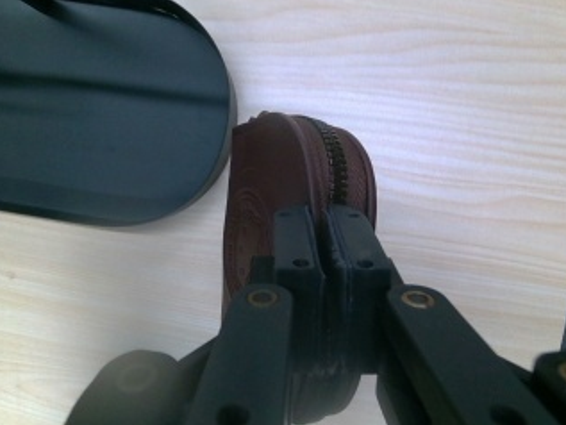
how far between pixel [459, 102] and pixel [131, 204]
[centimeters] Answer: 23.7 cm
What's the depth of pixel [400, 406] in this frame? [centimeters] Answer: 6.8 cm
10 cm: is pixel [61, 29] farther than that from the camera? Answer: yes
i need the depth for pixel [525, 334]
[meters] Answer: 0.269 m
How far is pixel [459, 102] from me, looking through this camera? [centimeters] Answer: 26.2 cm
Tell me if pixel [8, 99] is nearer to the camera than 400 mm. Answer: yes
